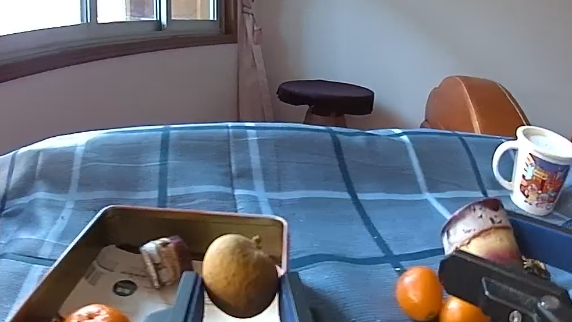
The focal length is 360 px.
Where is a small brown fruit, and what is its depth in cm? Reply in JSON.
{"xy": [238, 273], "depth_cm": 11.1}
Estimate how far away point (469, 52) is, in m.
1.936
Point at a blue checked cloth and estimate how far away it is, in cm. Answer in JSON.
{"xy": [365, 202], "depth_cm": 37.4}
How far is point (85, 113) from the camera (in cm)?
129.7
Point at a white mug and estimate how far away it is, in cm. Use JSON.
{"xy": [536, 181], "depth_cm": 34.0}
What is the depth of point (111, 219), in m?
0.282
